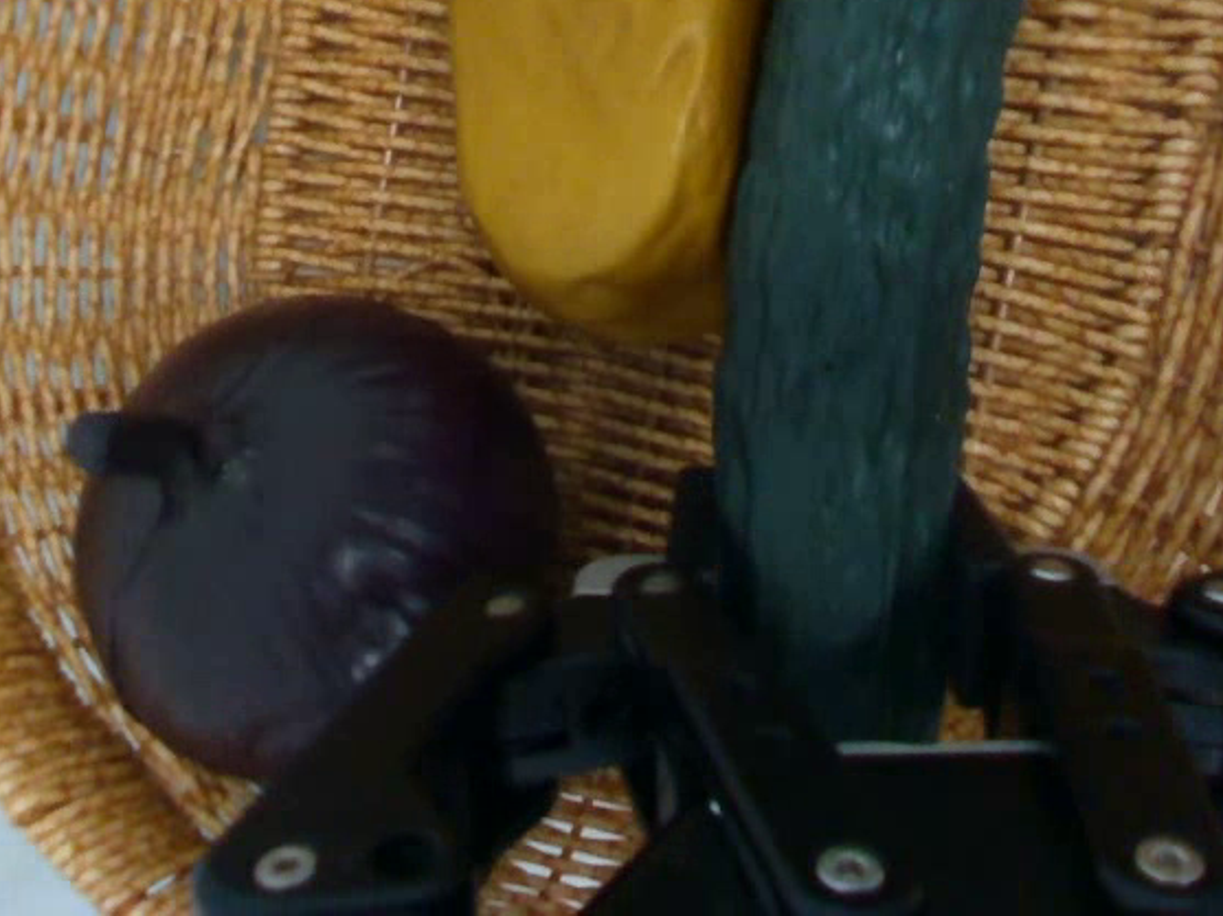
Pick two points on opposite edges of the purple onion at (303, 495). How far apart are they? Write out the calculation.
Actual span: about 7.6 cm
Endpoints: (102, 654), (482, 356)
Span in the image = sqrt((482 - 102)^2 + (654 - 356)^2) = 483 px
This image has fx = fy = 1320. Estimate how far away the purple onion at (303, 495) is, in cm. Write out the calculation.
Distance = focal length * actual span / span in the image = 1320 * 7.6 / 483 = 20.8 cm
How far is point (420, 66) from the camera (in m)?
0.26
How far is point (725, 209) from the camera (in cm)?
19.6
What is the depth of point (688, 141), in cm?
19.3
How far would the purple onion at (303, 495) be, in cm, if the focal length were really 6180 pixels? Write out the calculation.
Distance = focal length * actual span / span in the image = 6180 * 7.6 / 483 = 97.2 cm
